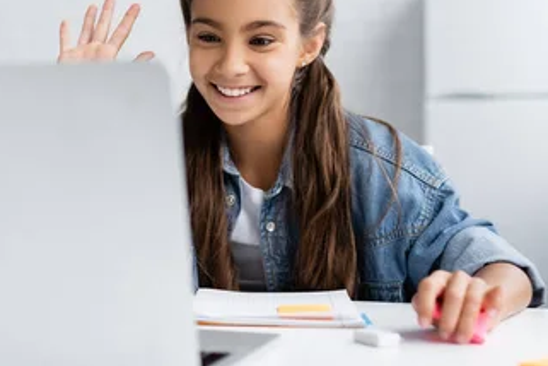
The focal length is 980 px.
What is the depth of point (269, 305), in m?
1.116
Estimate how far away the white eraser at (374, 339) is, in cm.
95.4
